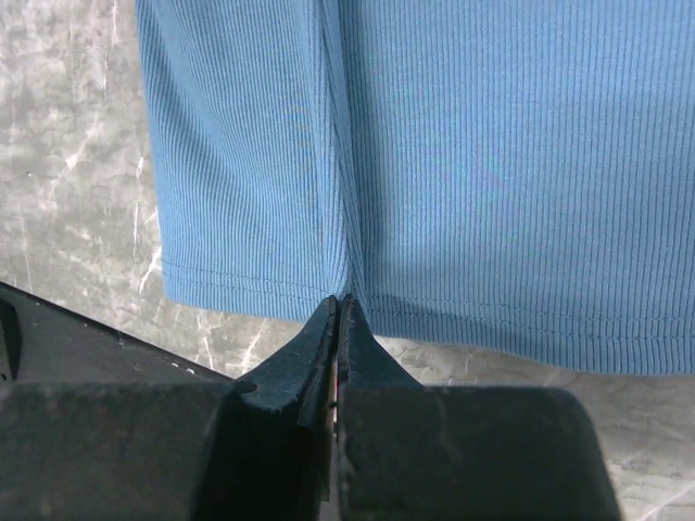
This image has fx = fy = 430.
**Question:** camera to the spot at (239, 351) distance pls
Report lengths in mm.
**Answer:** 205 millimetres

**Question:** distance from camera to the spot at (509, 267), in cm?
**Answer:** 13.6 centimetres

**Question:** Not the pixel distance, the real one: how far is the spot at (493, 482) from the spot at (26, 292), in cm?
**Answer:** 33.9 centimetres

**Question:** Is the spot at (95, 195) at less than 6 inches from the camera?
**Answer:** no

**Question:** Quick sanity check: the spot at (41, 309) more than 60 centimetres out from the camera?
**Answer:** no

